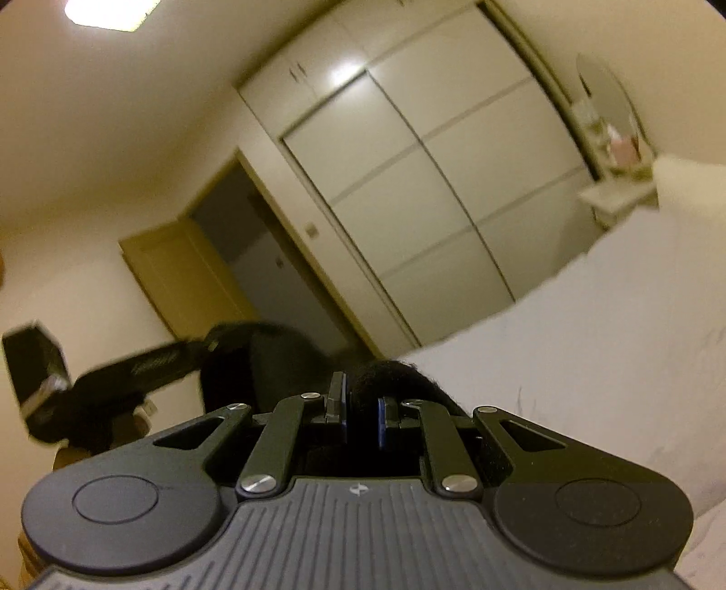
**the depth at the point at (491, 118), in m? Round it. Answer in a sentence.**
From the lens, the point at (491, 118) is about 1.8 m away.

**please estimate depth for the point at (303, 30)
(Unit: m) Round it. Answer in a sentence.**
From where the picture was taken, the point at (303, 30) is about 1.8 m away.

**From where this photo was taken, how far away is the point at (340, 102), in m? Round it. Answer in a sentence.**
The point at (340, 102) lies at roughly 2.0 m from the camera.

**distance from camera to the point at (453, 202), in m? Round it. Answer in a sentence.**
Seen from the camera, the point at (453, 202) lies at a depth of 2.1 m.

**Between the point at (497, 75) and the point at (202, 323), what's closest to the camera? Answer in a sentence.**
From the camera's viewpoint, the closer of the point at (497, 75) and the point at (202, 323) is the point at (497, 75).

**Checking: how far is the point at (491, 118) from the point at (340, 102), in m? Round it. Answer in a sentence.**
A string stretched from the point at (491, 118) to the point at (340, 102) would measure 1.0 m.

